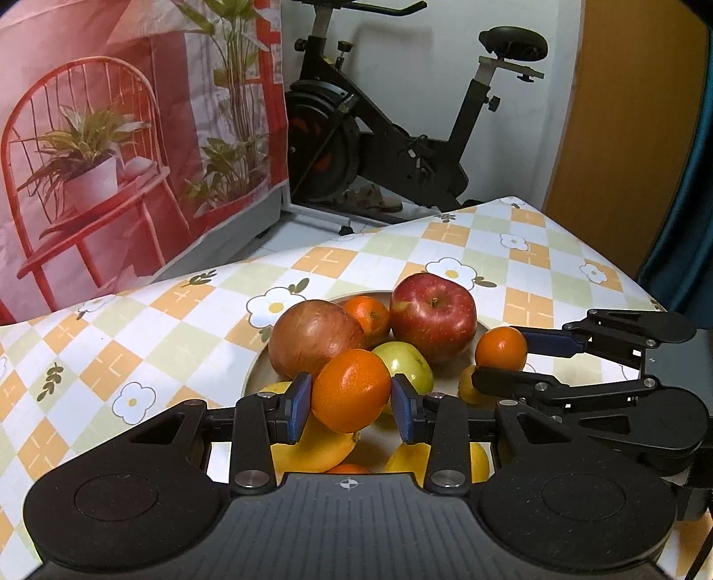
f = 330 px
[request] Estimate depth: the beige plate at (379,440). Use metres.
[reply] Depth: 0.205 m.
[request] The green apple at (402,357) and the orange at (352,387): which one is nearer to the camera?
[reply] The orange, I think.
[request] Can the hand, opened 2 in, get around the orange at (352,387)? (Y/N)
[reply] Y.
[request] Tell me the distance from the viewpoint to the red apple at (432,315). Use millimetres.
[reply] Around 217 mm.
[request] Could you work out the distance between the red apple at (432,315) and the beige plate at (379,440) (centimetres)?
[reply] About 8.9 cm, straight-line.
